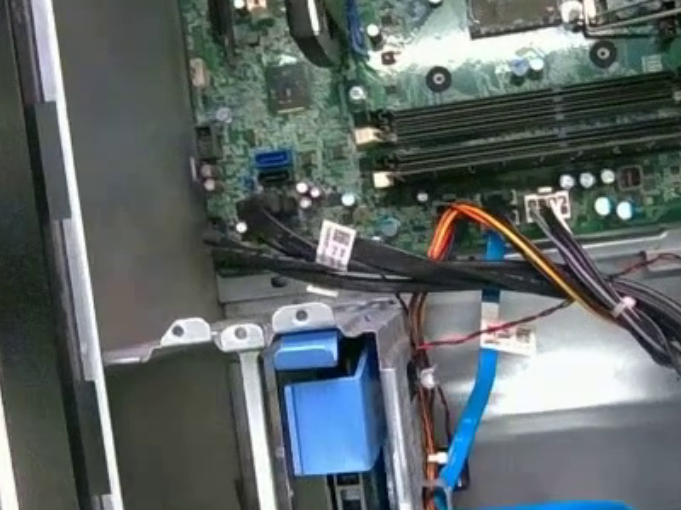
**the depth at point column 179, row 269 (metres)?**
0.291 metres

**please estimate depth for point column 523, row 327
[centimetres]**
27.3 centimetres

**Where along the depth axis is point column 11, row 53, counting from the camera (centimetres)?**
18.2 centimetres

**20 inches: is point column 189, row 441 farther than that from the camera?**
nope

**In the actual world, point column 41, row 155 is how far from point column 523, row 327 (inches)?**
7.3 inches

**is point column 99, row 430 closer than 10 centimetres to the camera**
nope

